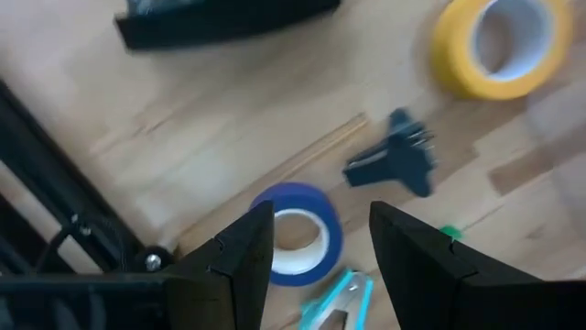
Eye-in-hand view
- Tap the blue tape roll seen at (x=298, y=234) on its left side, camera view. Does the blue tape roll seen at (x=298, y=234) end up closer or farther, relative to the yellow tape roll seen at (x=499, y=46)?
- Closer.
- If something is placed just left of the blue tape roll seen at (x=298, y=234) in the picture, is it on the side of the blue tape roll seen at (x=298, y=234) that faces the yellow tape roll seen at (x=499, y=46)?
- No.
